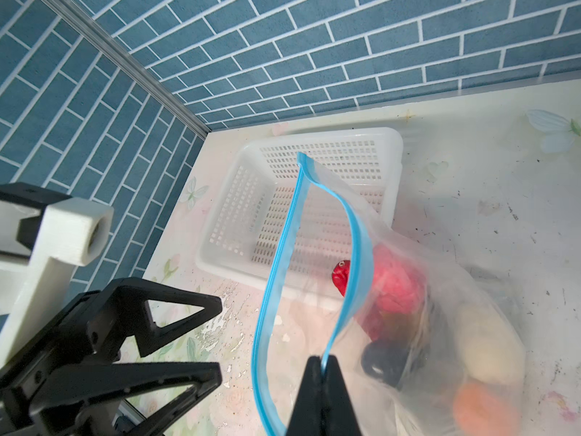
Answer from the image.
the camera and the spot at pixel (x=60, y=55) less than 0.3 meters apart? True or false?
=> False
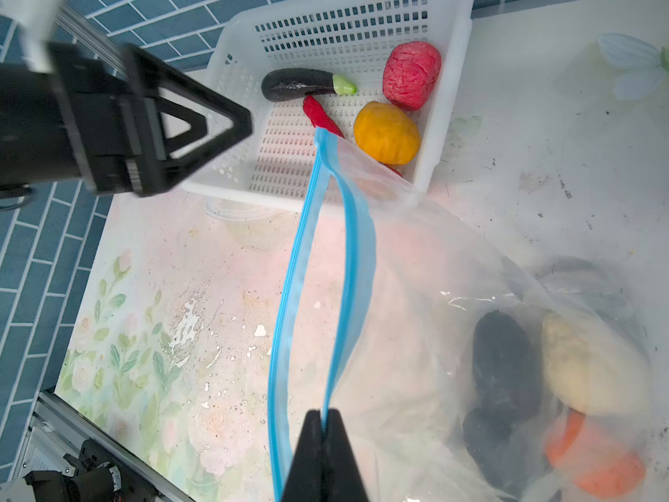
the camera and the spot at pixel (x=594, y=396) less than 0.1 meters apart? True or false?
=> False
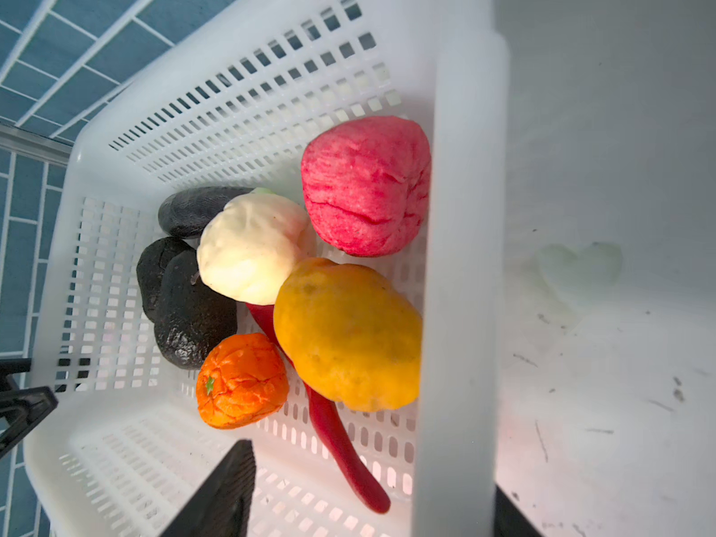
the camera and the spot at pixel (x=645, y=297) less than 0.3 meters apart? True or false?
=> True
